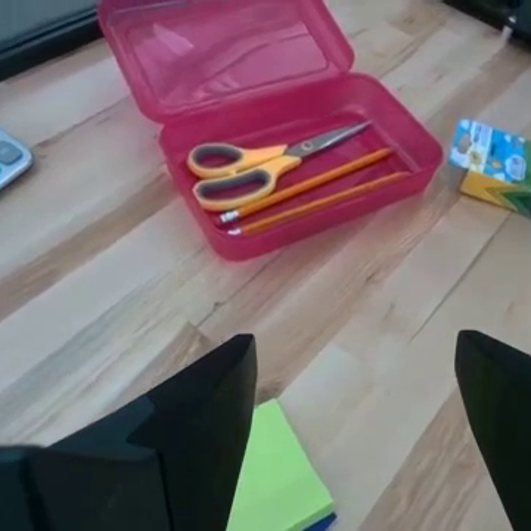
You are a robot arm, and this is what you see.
Query: The orange pencil at pixel [254, 227] to the left of the fingertips? (Y/N)
Result: Y
Query: Which way do we move the yellow-handled scissors at pixel [254, 167] to line it up with the gripper, right or left in the photo?
Result: right
Query: Does a 70cm forward stroke of the gripper carry the fingertips past the yellow-handled scissors at pixel [254, 167]? (Y/N)
Result: Y
